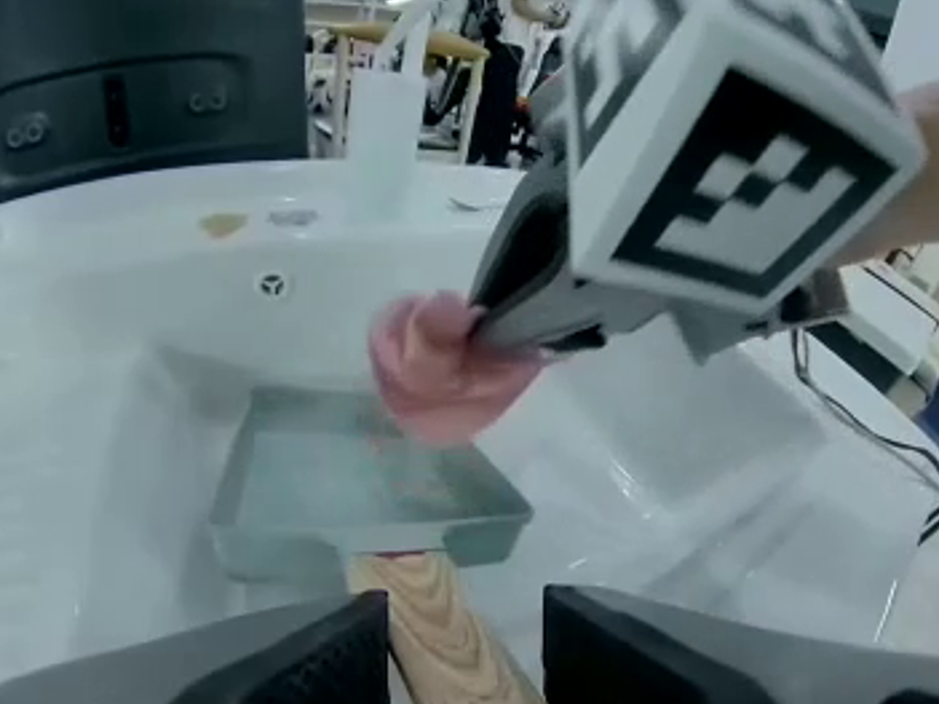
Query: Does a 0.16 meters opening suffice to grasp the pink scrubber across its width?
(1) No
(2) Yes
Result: (2) Yes
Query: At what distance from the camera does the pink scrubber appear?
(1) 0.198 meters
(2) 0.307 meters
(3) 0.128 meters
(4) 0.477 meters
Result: (1) 0.198 meters
